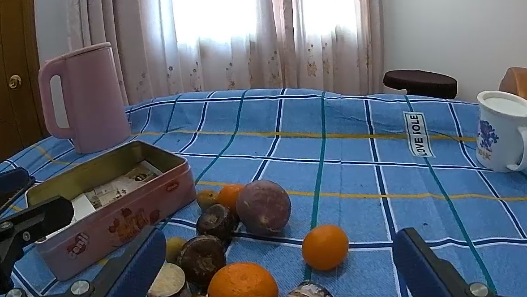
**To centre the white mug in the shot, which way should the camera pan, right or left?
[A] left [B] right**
[B]

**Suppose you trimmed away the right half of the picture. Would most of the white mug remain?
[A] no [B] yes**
[A]

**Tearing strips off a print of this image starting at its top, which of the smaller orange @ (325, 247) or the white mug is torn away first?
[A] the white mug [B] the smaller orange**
[A]

